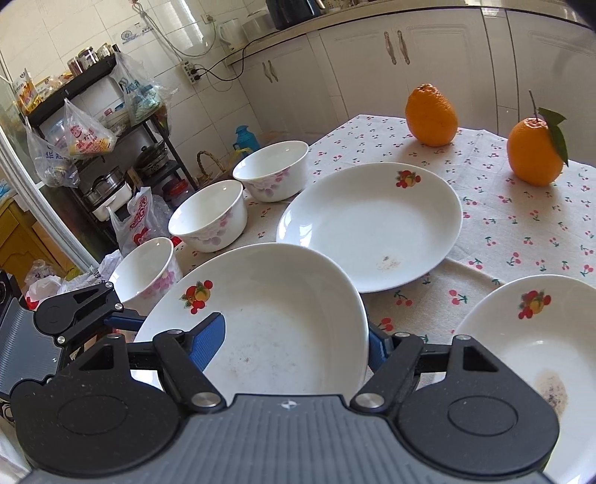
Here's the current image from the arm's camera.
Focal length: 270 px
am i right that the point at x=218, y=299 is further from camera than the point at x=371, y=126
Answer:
No.
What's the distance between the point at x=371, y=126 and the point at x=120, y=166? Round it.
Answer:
153 centimetres.
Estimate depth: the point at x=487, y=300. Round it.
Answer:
15 centimetres.
